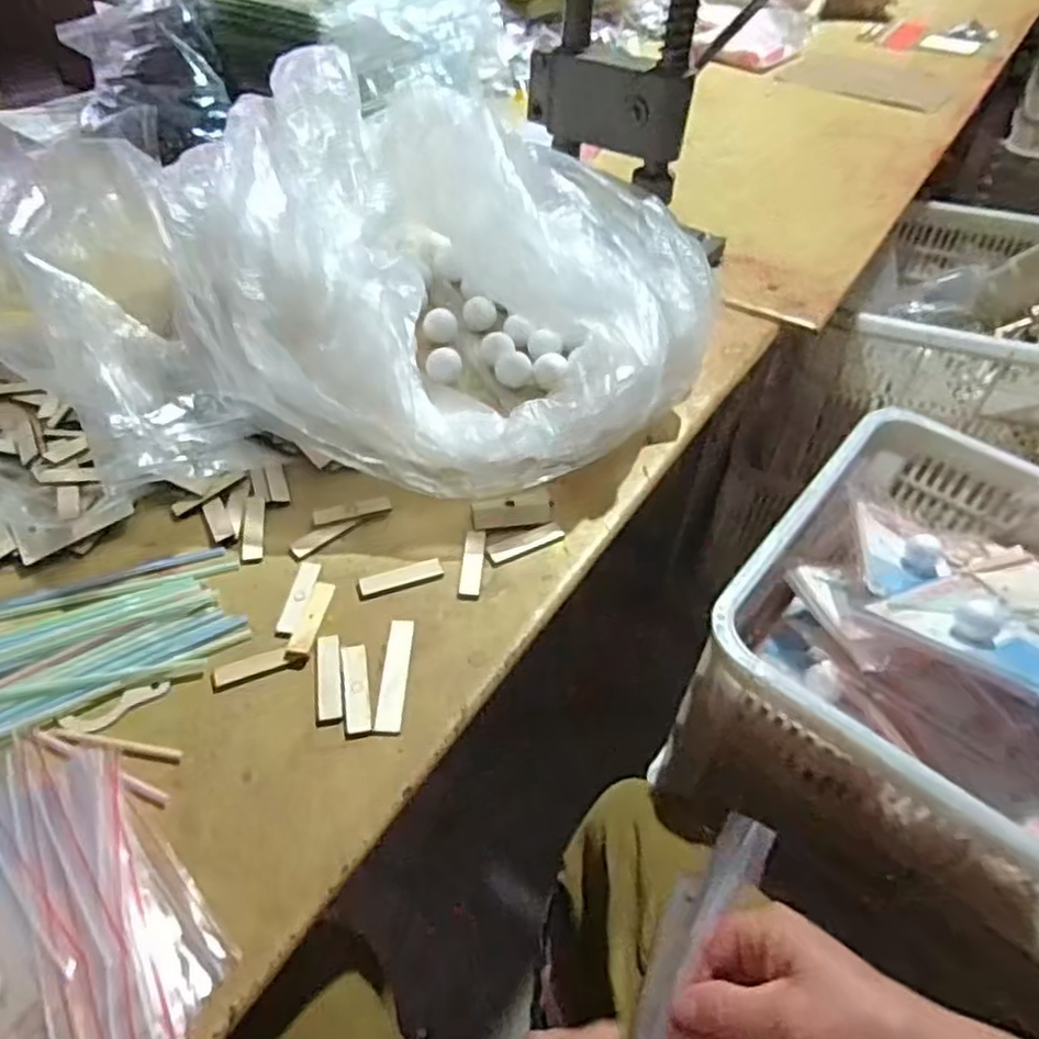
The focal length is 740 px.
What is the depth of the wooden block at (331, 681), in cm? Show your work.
Edges: (328, 635), (331, 724)
Actual size ≈ 5.7 cm
Apparent size = √((331 − 328)² + (724 − 635)²) = 89 px
Depth = focal length × actual size ÷ apparent size = 740 × 5.7 ÷ 89 = 47.4 cm
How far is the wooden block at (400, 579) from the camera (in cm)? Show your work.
Edges: (357, 592), (443, 566)
Actual size ≈ 6.5 cm
Apparent size = √((443 − 357)² + (592 − 566)²) = 90 px
Depth = focal length × actual size ÷ apparent size = 740 × 6.5 ÷ 90 = 53.4 cm
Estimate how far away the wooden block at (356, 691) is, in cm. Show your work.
Edges: (355, 645), (359, 736)
Actual size ≈ 5.8 cm
Apparent size = √((359 − 355)² + (736 − 645)²) = 91 px
Depth = focal length × actual size ÷ apparent size = 740 × 5.8 ÷ 91 = 47.2 cm
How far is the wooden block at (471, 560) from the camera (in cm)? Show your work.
Edges: (478, 531), (467, 599)
Actual size ≈ 5.1 cm
Apparent size = √((478 − 467)² + (599 − 531)²) = 69 px
Depth = focal length × actual size ÷ apparent size = 740 × 5.1 ÷ 69 = 54.7 cm
